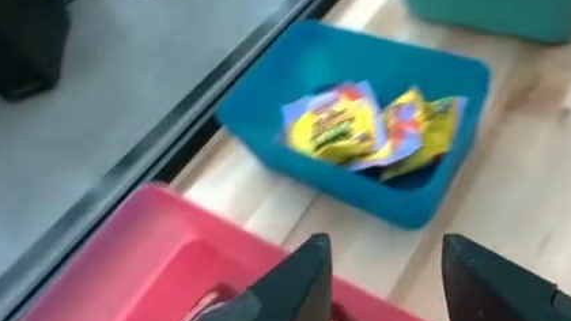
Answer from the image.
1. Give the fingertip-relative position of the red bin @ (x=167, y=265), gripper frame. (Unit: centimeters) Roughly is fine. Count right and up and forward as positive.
(-16, -13, 21)
